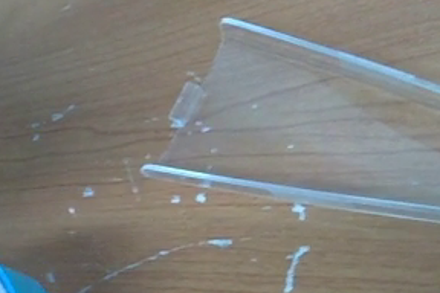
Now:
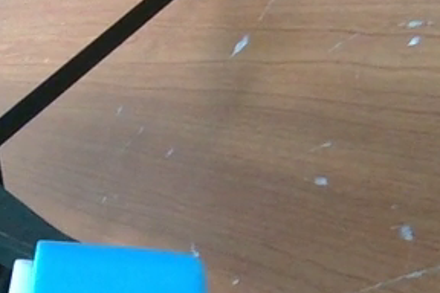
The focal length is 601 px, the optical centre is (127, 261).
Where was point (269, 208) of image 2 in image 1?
out of view
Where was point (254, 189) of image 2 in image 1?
out of view
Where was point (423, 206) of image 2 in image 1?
[58, 254]
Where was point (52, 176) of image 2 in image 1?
out of view
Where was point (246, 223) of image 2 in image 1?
out of view
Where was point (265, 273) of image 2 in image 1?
out of view
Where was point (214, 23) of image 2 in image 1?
out of view
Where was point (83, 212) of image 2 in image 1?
out of view
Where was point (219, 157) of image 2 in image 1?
out of view
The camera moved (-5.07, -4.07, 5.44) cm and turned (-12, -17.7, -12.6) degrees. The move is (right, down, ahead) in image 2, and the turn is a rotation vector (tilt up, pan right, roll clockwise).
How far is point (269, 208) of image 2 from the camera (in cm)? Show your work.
Match in image 1: out of view, so can't triangulate
Depth by eye ≈ 28.4 cm
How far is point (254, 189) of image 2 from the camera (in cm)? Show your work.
Match in image 1: out of view, so can't triangulate
Depth by eye ≈ 29.4 cm
